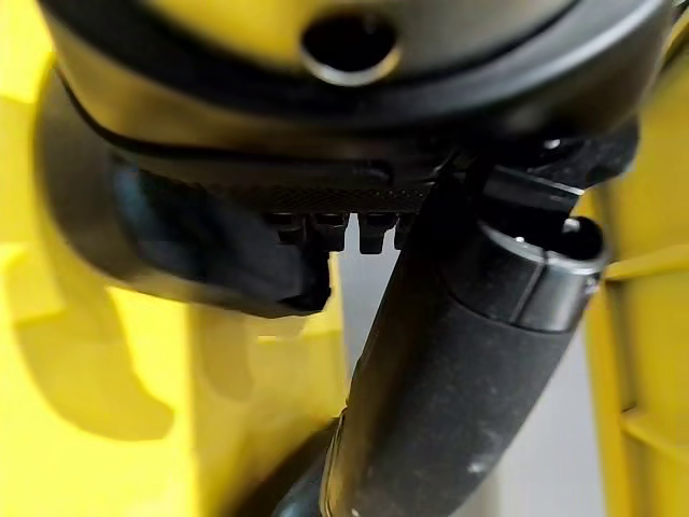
How far is pixel (271, 190) to pixel (374, 490) (cm)? Digits only. Answer: 7.1
In terms of depth, which comes first from the camera: pixel (447, 111) or pixel (415, 469)? Answer: pixel (447, 111)
If I'm looking through this camera, how far away is pixel (371, 439) (cm)? Digits only. Answer: 7.2
Depth estimate for pixel (374, 490), please. Give it in cm. Digits only. Answer: 7.3
Pixel (62, 112) and pixel (466, 438): which one is nearer to the camera? Answer: pixel (466, 438)
Along the viewing direction, how far away is pixel (271, 190) (cm)? Digits only. Answer: 7.3
